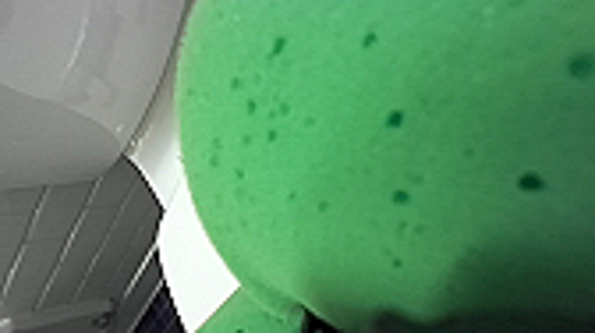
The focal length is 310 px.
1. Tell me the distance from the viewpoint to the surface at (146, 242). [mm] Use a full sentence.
The surface at (146, 242) lies at roughly 854 millimeters from the camera.
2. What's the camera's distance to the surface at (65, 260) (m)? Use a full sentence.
The camera sees the surface at (65, 260) at a depth of 0.686 meters.
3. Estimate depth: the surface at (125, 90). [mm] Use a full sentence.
The surface at (125, 90) is at a depth of 341 millimeters.
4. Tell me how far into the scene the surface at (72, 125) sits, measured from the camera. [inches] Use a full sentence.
The estimated depth of the surface at (72, 125) from the camera is 13.2 inches.
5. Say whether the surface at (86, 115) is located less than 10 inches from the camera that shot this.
no
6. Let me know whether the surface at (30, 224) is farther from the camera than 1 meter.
no
